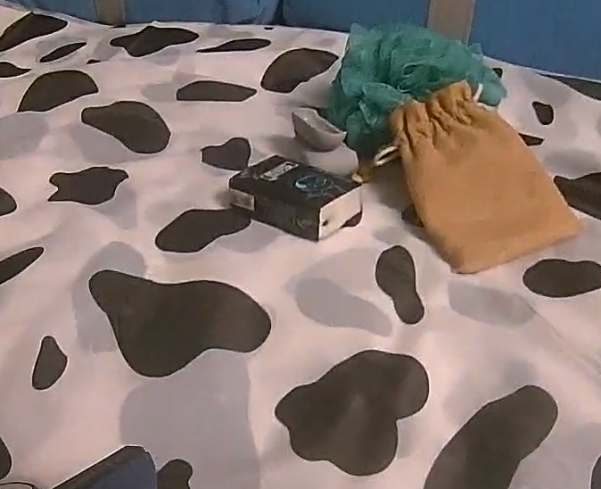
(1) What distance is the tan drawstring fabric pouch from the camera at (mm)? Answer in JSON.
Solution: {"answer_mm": 410}
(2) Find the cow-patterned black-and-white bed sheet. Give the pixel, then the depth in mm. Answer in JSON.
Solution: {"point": [476, 352], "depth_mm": 327}
